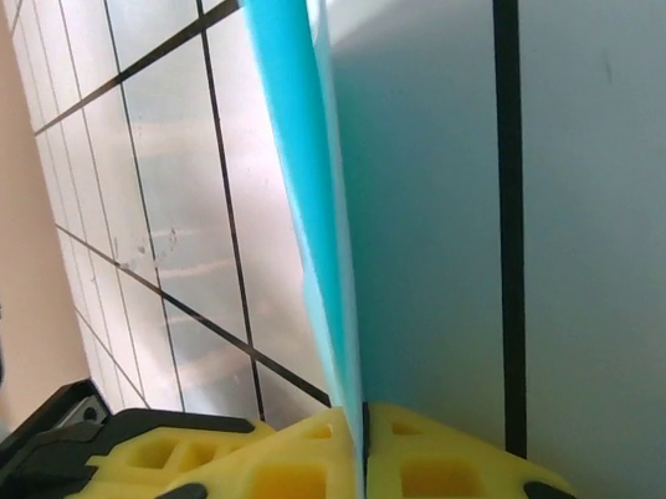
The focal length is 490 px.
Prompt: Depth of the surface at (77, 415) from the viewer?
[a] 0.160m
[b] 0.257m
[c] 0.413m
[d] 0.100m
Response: [a]

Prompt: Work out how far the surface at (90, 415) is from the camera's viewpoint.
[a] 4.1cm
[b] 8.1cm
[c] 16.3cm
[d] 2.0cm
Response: [c]

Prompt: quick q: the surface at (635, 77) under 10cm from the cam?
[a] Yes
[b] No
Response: [a]

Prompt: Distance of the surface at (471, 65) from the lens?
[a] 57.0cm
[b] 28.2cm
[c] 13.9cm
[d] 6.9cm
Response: [d]

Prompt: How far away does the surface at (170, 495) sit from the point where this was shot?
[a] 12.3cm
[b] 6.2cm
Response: [b]

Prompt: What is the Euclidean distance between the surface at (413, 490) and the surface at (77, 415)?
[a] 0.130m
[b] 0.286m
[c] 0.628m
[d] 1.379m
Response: [a]

